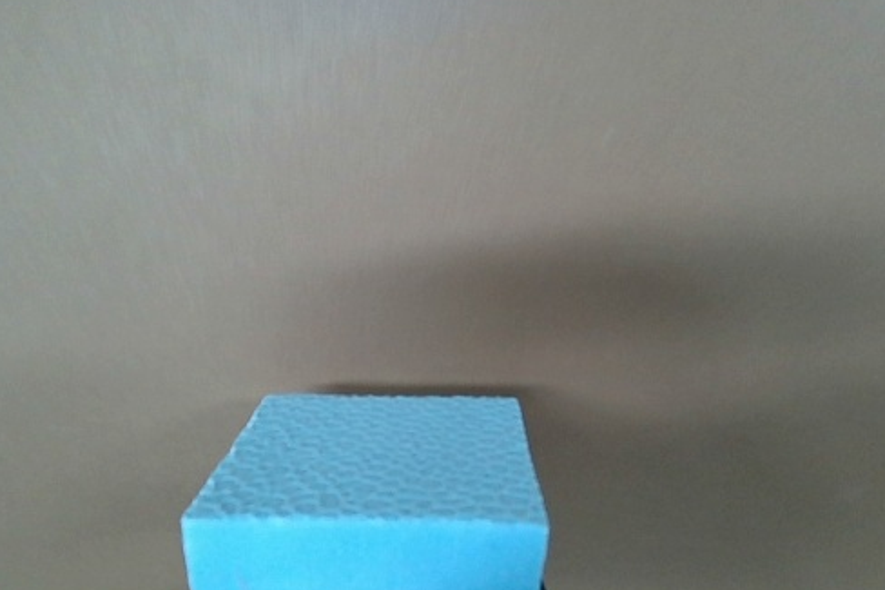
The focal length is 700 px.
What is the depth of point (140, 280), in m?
0.187
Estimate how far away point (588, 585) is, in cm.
19.7
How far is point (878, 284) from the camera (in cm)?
17.9
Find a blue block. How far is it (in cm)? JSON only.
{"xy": [365, 538], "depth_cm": 11.2}
